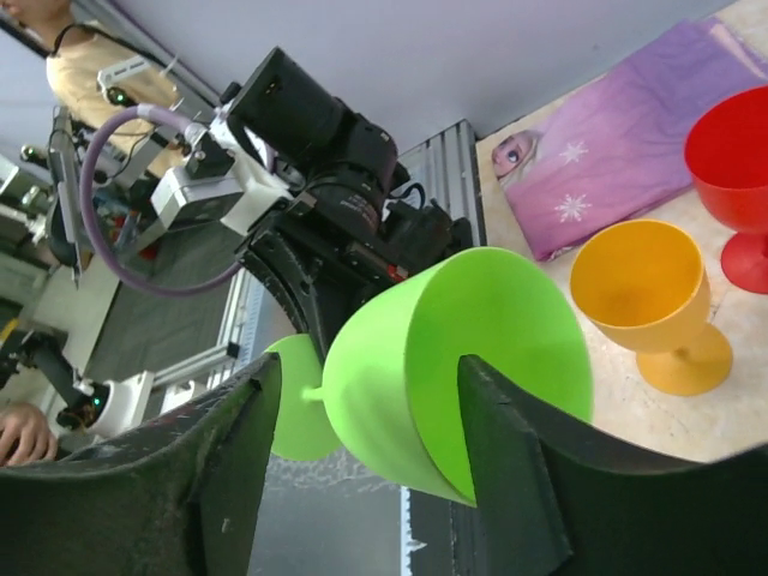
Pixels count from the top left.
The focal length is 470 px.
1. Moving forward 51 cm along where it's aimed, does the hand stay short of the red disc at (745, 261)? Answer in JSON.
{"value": false}
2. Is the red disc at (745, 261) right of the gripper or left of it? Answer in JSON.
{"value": "right"}
